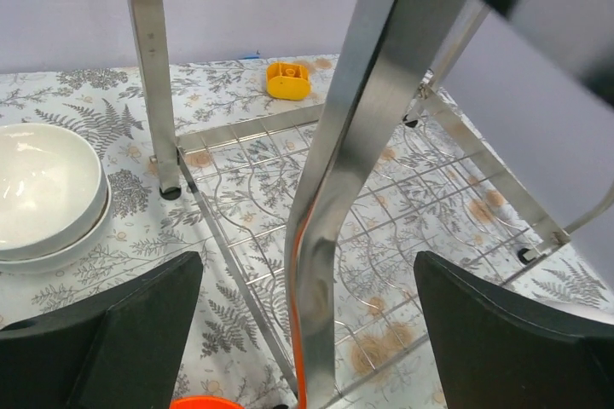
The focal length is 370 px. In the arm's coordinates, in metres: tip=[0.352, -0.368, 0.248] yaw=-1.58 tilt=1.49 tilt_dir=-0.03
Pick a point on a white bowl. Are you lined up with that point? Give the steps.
White bowl: pixel (28, 178)
Going straight down, the gripper lands at: (310, 254)
Gap right in the picture ≈ -0.208 m
Gap up in the picture ≈ 0.130 m
Picture right, in the arm's axes = (cos(yaw), sin(yaw)) = (cos(-1.58), sin(-1.58)) = (-0.009, -1.000)
Picture up, in the arm's axes = (-sin(yaw), cos(yaw)) = (1.000, -0.009)
Move = gap right × picture right + gap up × picture up = -0.208 × (-0.009, -1.000) + 0.130 × (1.000, -0.009) = (0.132, 0.207) m
New position = tip + move = (0.352, -0.368) + (0.132, 0.207) = (0.484, -0.161) m
Distance to move = √(0.132² + 0.207²) = 0.246 m
Lined up (within 0.02 m)? 0.246 ≥ 0.02, so no
